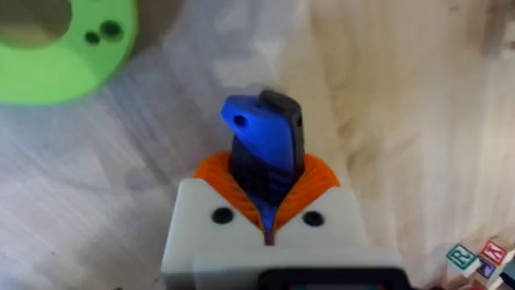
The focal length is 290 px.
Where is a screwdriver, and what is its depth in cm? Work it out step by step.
Position in the image: (264, 149)
Opposite edges: (231, 172), (304, 162)
Apparent size = √((304 - 231)² + (172 - 162)²) = 74 px
True size ≈ 4.2 cm
Depth = focal length · true size / apparent size = 290 · 4.2 / 74 = 16.5 cm
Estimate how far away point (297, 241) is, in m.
0.112
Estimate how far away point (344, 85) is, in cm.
22.5
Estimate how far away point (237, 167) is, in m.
0.170
